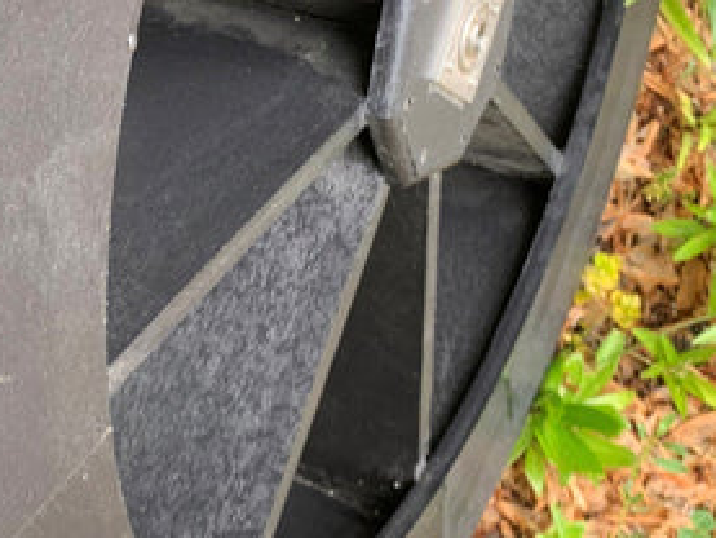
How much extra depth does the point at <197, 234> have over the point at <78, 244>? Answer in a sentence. The depth offset of the point at <197, 234> relative to the point at <78, 244> is 131mm.
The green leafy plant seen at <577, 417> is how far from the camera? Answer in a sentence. The distance between the lens and the green leafy plant seen at <577, 417> is 1187mm.
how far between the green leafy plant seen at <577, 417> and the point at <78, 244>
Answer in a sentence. distance from the green leafy plant seen at <577, 417> to the point at <78, 244> is roughly 617mm
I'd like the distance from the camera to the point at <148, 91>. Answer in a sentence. The estimated depth of the point at <148, 91> from the camera is 896mm.
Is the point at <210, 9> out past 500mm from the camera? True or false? True.
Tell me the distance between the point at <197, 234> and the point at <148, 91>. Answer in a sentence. Measured in 3D, the distance from the point at <197, 234> to the point at <148, 91> is 115mm.
